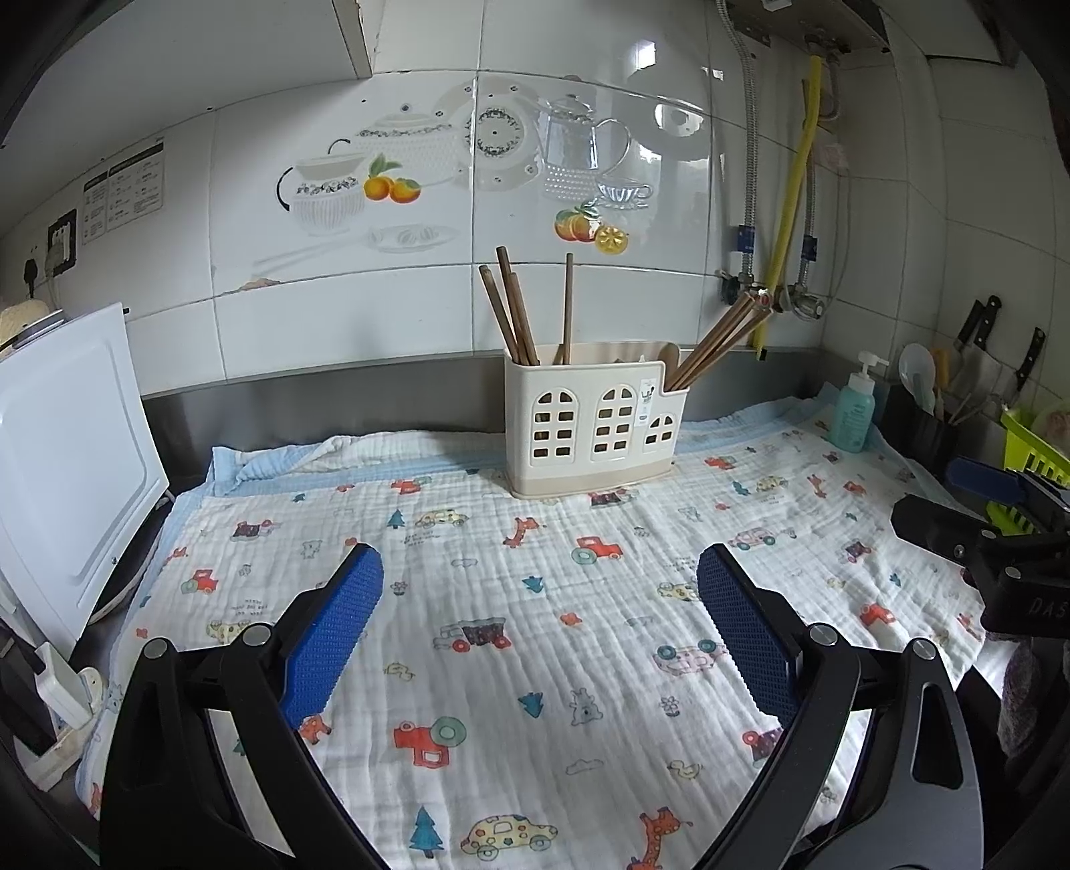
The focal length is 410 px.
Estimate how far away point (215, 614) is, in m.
0.236
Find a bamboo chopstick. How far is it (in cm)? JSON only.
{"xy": [507, 327], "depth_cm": 33.0}
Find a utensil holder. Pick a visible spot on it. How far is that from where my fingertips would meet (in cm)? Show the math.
Where the fingertips would meet: pixel (538, 540), depth ≈ 13.1 cm
Utensil holder: pixel (592, 424), depth ≈ 39.6 cm
Forward = object depth − fingertip depth = 39.6 − 13.1 = 26.5 cm
Right of the fingertips ≈ 5.1 cm
Down from the fingertips ≈ -4.3 cm
Distance = √(forward² + right² + down²) = √(26.5² + 5.1² + (-4.3)²) = 27.3 cm
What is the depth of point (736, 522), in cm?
38.4
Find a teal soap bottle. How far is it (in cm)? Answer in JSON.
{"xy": [856, 403], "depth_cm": 50.1}
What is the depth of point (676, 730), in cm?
19.6
